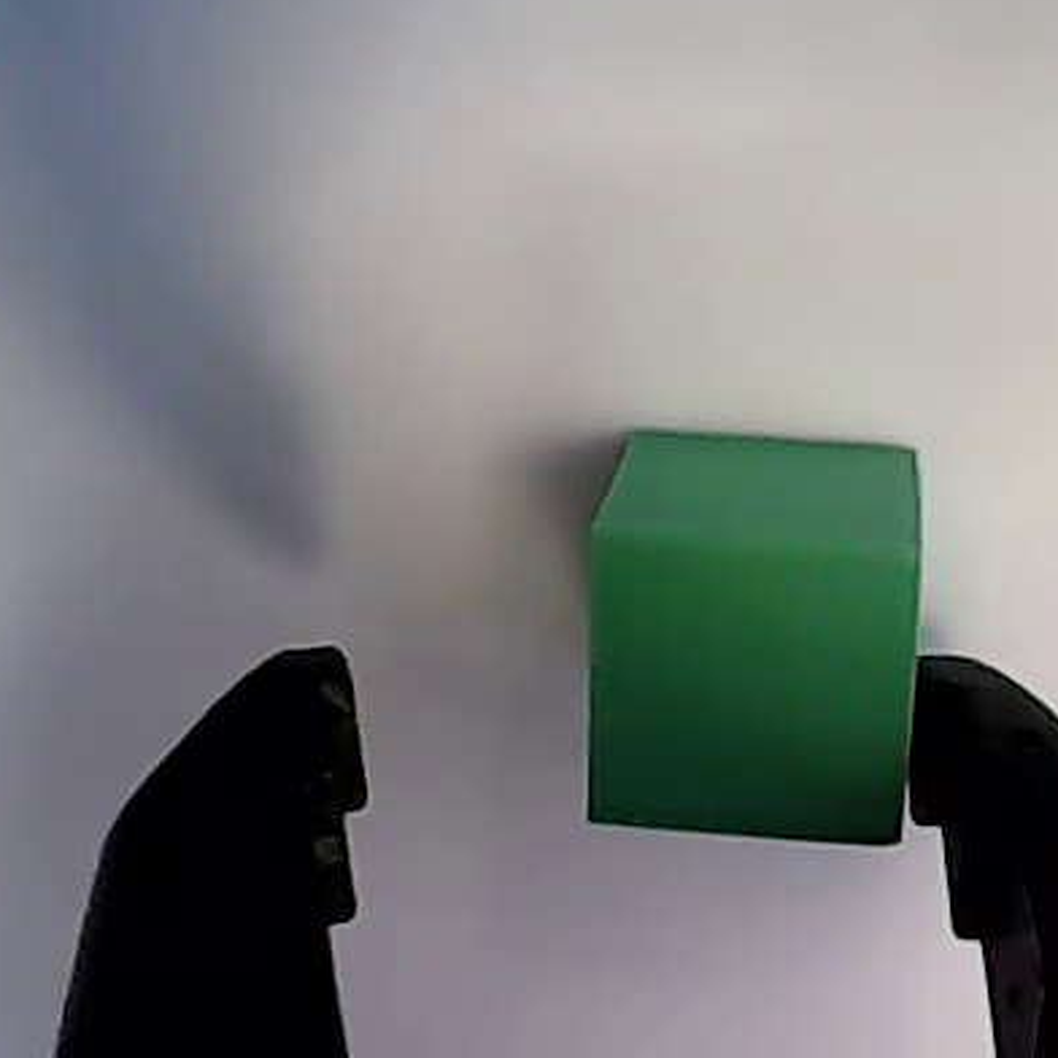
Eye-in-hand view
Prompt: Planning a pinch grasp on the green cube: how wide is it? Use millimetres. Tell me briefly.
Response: Close to 21 mm.

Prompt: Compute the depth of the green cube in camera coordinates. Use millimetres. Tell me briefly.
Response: Close to 95 mm.

